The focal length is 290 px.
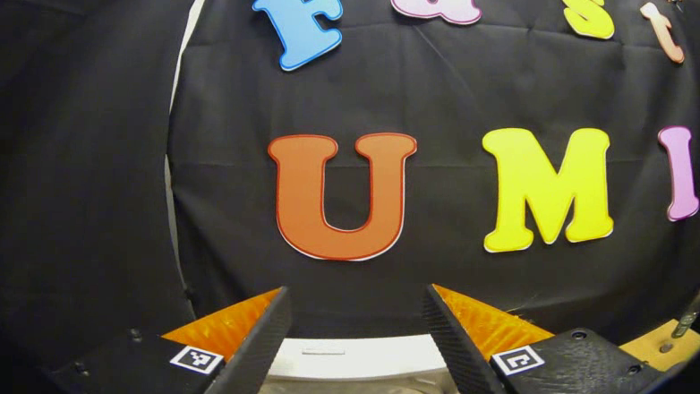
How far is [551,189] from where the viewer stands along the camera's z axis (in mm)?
539

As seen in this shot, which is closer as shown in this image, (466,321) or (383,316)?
(466,321)

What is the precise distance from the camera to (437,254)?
592 mm

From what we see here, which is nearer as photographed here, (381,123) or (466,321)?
(466,321)

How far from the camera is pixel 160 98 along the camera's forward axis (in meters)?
0.575

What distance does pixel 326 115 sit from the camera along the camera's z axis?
62.7cm

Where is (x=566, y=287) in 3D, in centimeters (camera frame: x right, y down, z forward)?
(51.8, 27.6, 52.1)

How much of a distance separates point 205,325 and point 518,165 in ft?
2.120

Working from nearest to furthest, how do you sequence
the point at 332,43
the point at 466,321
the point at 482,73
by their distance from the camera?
1. the point at 466,321
2. the point at 482,73
3. the point at 332,43

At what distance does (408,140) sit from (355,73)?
0.220 metres

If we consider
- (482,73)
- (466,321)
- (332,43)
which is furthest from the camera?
(332,43)

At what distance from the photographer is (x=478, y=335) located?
3.69 inches

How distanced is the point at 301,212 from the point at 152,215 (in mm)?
384

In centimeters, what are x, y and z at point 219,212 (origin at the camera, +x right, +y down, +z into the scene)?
(-31.9, 5.0, 64.9)

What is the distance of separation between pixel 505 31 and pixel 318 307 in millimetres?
897

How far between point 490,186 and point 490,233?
0.118 meters

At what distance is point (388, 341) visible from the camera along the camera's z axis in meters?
0.193

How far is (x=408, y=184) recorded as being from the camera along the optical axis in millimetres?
598

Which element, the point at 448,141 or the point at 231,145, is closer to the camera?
the point at 448,141

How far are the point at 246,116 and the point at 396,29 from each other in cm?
44.7

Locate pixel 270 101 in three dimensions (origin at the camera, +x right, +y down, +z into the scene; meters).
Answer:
(-0.199, -0.261, 0.647)

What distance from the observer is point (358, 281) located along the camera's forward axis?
616mm

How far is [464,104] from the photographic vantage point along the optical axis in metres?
0.569
